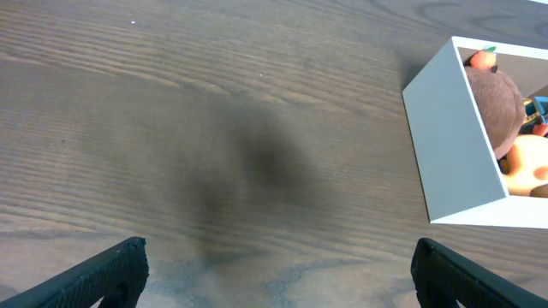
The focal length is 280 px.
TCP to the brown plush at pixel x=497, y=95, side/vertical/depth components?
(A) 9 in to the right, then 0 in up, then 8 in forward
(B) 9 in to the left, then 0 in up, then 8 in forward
A
